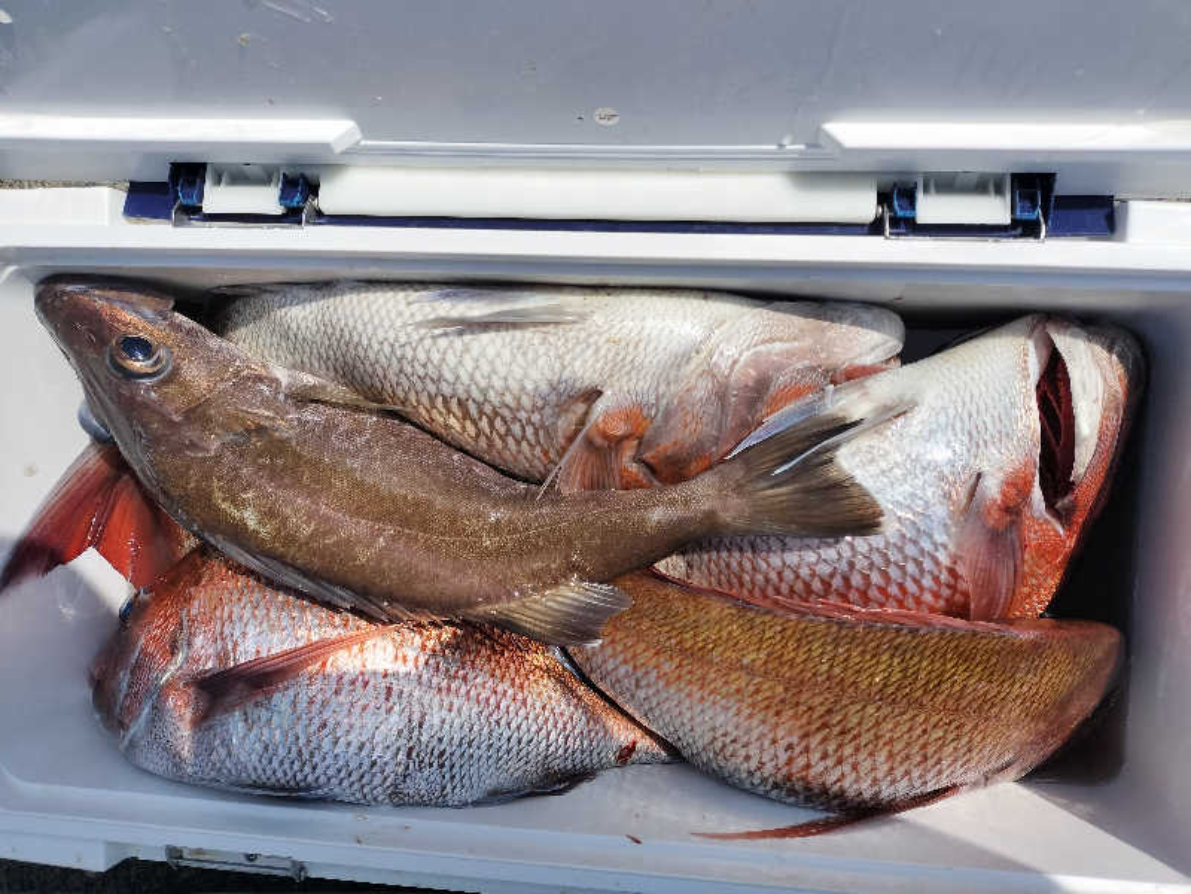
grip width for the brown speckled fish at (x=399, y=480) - 10.5 cm.
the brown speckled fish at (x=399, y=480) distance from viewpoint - 63.3 cm.
